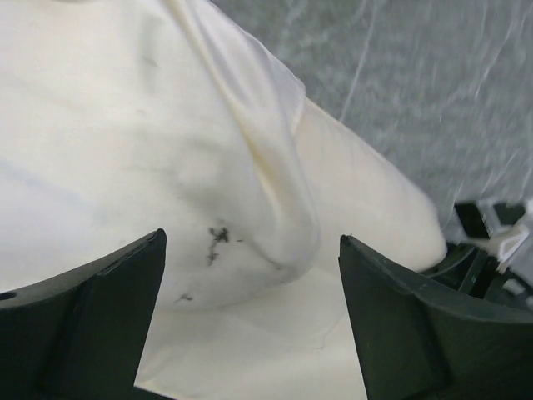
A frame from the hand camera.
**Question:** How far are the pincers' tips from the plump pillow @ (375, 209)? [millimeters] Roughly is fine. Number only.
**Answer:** 179

